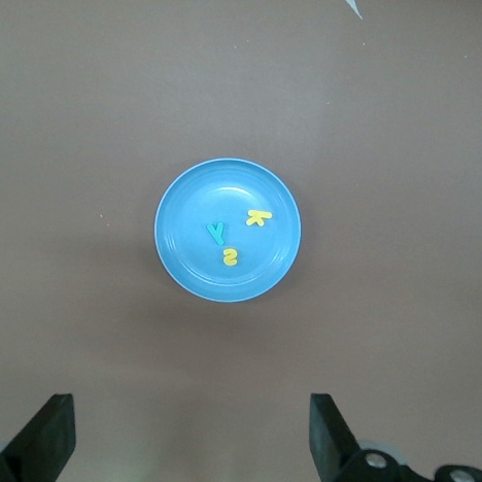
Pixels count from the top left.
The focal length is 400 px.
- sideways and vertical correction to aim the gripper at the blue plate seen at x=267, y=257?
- 0.079 meters right and 0.018 meters up in the end effector's frame.
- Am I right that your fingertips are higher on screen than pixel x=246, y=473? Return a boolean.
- True.
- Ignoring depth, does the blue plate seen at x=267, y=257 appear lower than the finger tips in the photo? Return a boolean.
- False.
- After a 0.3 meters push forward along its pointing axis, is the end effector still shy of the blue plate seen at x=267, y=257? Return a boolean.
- True
